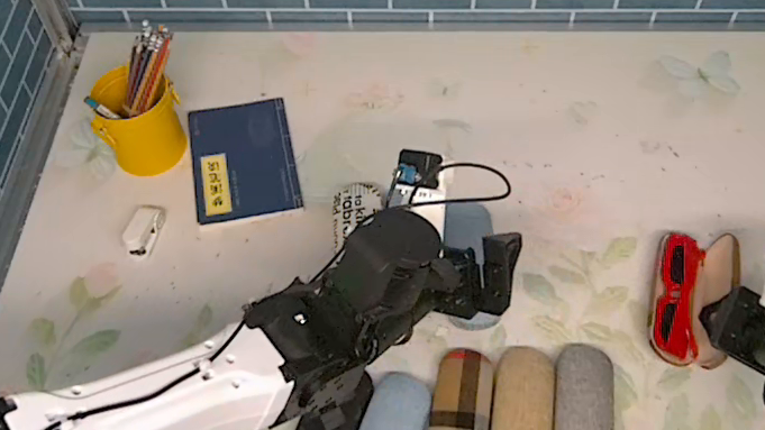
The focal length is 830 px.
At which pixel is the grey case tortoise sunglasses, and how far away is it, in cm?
(583, 374), 86.8 cm
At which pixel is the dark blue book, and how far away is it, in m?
(246, 161), 1.075 m
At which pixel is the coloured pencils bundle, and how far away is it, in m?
(147, 57), 0.982 m
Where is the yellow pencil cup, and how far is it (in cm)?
(148, 140), 100.4 cm
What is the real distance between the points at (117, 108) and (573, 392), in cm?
63.1
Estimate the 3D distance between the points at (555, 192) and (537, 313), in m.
0.169
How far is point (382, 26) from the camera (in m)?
1.257
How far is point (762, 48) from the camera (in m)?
1.226
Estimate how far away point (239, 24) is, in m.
1.258
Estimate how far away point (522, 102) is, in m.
1.149
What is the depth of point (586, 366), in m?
0.872
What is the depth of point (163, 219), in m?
1.019
